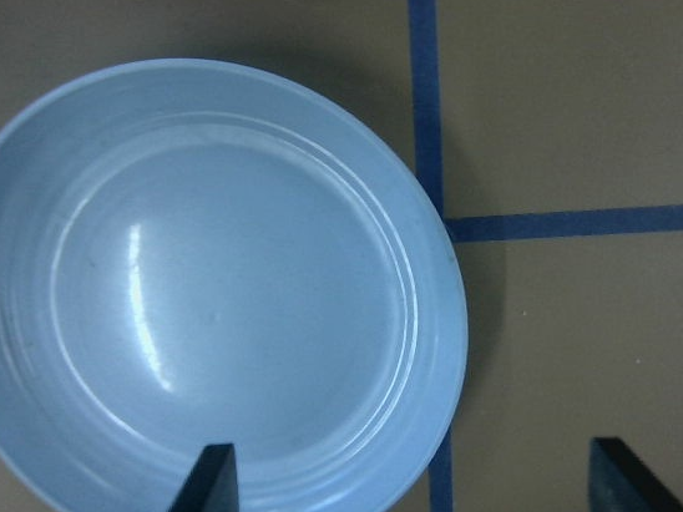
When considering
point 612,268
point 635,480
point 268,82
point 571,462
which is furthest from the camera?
point 571,462

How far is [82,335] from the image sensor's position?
0.807 ft

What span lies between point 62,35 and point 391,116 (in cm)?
12.8

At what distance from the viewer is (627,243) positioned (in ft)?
0.714

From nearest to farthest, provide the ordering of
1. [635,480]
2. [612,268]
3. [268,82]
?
[635,480], [268,82], [612,268]

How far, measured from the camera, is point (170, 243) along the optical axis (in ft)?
0.764

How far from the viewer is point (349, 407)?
0.239 m

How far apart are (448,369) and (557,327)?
50mm

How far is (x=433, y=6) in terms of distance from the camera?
0.204 m

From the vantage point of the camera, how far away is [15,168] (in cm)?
22.1

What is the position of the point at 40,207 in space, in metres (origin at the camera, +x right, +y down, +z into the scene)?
(-0.117, -0.019, 0.231)

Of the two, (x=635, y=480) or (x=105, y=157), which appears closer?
(x=635, y=480)

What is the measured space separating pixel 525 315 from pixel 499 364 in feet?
0.075

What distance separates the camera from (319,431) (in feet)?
0.800

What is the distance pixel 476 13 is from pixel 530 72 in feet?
0.094

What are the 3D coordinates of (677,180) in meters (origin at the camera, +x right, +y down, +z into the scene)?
(0.125, -0.028, 0.210)

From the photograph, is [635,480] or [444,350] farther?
[444,350]

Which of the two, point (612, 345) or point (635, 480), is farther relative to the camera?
point (612, 345)

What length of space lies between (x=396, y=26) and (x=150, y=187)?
0.112 meters

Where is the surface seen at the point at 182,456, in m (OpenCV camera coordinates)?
(-0.068, 0.087, 0.255)

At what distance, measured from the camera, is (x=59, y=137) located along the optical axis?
0.218 meters

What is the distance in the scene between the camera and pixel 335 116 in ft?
0.637

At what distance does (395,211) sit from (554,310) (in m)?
0.077
